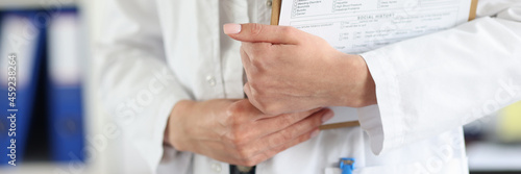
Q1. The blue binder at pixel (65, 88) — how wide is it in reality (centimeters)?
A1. 6.9

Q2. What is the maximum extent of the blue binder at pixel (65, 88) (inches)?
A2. 12.2

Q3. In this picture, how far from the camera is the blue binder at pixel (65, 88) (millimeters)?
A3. 1385

